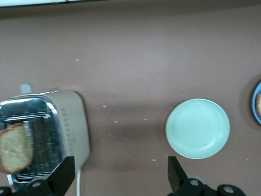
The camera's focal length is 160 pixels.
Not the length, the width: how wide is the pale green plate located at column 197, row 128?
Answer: 0.203 m.
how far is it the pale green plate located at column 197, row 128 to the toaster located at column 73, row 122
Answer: 0.390 m.
